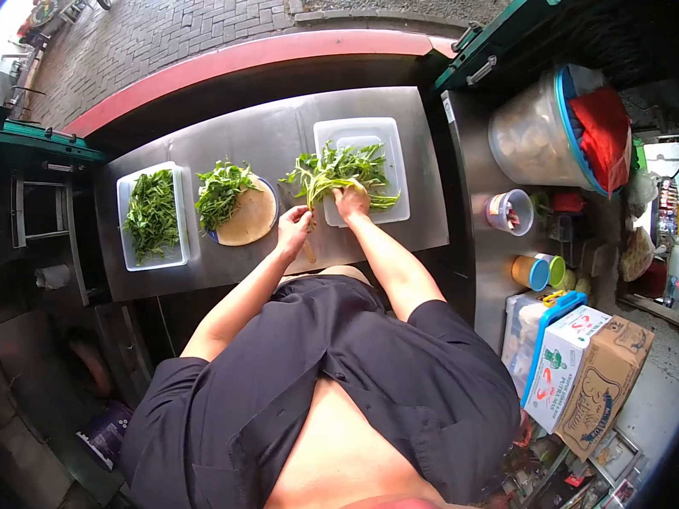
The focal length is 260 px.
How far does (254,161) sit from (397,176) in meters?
0.47

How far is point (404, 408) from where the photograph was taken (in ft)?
0.61

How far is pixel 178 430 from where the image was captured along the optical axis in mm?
160

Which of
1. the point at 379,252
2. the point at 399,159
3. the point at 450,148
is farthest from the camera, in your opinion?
the point at 450,148

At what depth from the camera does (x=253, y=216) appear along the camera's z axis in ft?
2.60

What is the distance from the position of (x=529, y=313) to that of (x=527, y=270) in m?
0.17

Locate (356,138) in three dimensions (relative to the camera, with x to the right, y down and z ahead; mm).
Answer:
(59, -374, 786)

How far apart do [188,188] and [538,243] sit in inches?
55.34

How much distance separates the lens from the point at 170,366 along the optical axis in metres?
0.29

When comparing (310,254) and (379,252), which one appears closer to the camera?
(379,252)

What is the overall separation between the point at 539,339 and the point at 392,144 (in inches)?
32.66

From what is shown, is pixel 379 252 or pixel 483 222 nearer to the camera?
pixel 379 252

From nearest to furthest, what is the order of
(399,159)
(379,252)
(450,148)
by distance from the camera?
1. (379,252)
2. (399,159)
3. (450,148)

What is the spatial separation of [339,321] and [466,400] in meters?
0.20

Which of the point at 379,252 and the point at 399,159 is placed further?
the point at 399,159

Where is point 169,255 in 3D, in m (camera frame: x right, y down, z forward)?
(-0.593, 0.003, 0.776)

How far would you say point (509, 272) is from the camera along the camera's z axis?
34.04 inches

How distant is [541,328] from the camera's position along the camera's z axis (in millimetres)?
646

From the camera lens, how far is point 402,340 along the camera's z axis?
0.30 metres

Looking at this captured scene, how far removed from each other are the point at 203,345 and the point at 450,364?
0.38 m

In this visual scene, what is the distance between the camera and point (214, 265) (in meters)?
0.79

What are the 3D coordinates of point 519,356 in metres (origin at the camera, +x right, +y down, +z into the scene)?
(0.736, 0.406, 0.805)

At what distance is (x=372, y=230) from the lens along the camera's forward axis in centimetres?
61.6
